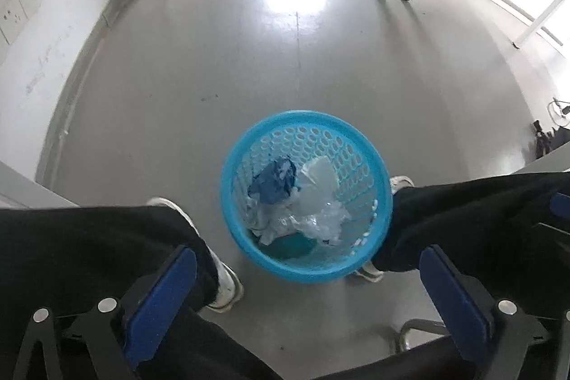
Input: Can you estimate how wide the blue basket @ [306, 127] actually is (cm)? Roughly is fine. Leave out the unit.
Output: 27
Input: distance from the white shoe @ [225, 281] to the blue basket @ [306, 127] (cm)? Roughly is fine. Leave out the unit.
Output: 32
